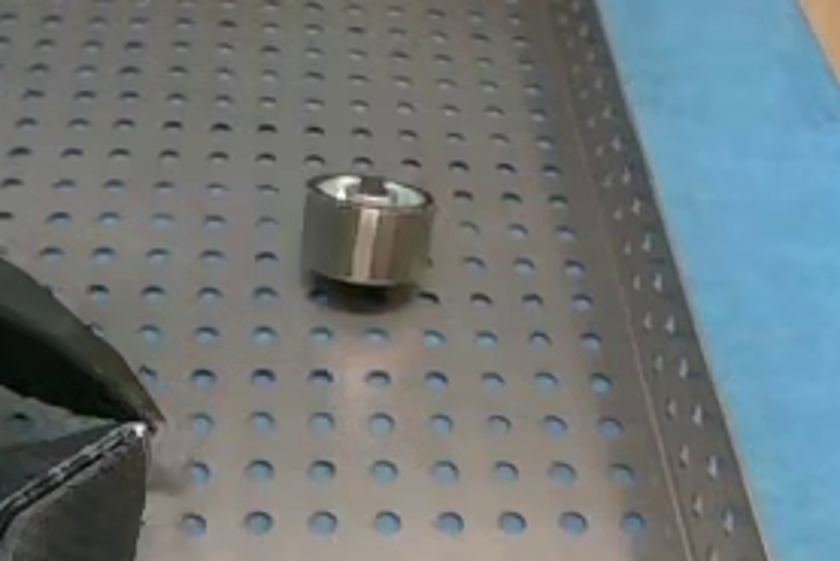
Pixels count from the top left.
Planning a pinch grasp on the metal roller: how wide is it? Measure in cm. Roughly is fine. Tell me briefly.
roughly 3 centimeters

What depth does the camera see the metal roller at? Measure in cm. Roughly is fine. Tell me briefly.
32 centimeters, roughly.

